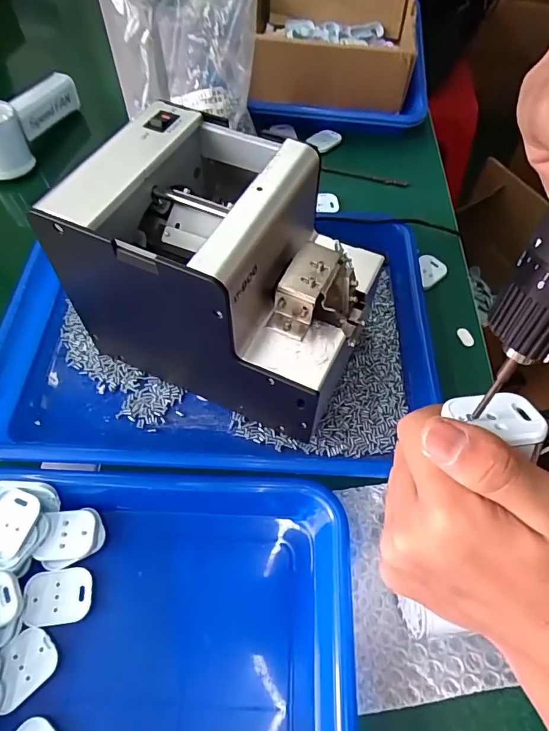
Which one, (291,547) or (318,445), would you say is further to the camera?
(318,445)

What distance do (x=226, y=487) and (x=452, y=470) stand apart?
6.29 inches

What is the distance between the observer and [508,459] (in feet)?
0.58

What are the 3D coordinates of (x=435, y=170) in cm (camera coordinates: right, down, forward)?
(18.1, -22.0, 52.7)

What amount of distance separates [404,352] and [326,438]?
0.10 m

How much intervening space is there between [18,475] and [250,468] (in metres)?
0.15

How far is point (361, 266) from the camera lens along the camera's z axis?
0.32 meters

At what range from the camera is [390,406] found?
359mm

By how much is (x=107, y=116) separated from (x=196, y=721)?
1212 millimetres

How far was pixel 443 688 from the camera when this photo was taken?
0.26 metres

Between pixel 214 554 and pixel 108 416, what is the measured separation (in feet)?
0.42

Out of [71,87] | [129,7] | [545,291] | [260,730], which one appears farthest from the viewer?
[71,87]

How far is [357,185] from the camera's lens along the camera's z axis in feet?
1.64

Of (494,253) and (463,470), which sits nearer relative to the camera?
(463,470)

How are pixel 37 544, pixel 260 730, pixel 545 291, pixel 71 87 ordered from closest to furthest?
pixel 545 291 < pixel 260 730 < pixel 37 544 < pixel 71 87

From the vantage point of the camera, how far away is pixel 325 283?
28.4 cm

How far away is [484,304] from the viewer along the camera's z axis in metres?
1.13

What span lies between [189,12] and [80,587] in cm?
45.5

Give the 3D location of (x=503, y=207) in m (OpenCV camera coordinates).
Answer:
(0.502, -0.346, 1.028)

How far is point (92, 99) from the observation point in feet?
3.45

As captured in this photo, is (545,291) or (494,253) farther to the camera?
(494,253)

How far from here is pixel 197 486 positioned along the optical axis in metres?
0.30

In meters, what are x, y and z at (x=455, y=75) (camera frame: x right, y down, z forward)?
(0.445, -0.713, 1.153)
